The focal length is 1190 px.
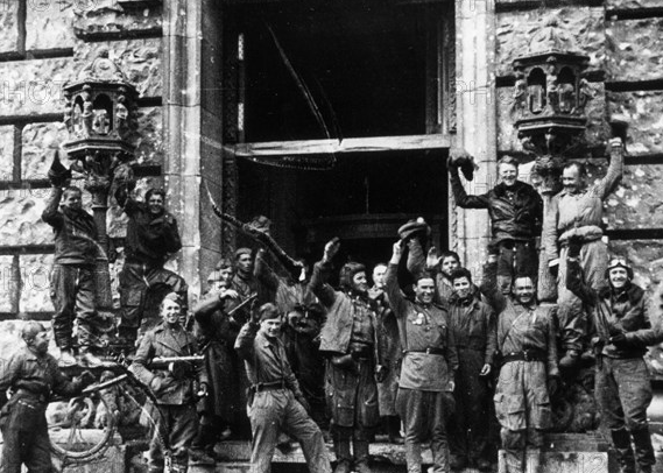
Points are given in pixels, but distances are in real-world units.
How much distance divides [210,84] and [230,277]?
8.57ft

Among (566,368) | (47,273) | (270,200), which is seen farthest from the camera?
(270,200)

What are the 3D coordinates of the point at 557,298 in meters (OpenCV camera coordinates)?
(2.09, 0.58, 10.98)

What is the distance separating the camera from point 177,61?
1268 cm

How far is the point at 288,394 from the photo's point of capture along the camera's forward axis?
10650mm

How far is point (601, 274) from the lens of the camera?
10.8 metres

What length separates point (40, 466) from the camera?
10.6 metres

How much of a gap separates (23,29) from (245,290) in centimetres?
414

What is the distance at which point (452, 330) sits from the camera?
10.9m

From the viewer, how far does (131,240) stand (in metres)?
12.1

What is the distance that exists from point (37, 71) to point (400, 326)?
5.26 meters

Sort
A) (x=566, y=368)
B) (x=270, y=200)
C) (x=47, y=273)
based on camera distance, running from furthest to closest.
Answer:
(x=270, y=200), (x=47, y=273), (x=566, y=368)

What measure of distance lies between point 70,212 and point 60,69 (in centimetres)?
215

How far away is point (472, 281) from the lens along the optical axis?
1143cm

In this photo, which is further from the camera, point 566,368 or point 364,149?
point 364,149

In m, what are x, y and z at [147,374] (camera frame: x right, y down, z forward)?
(-1.70, 1.28, 10.97)

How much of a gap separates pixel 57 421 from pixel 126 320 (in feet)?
4.00

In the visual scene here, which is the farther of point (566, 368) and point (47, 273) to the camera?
point (47, 273)

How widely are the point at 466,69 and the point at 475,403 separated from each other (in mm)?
3456

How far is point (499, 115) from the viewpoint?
39.1ft

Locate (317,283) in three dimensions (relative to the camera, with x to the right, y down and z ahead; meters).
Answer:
(-0.13, 0.44, 11.15)

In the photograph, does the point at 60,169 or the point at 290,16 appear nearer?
the point at 60,169

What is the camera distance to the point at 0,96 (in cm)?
1320
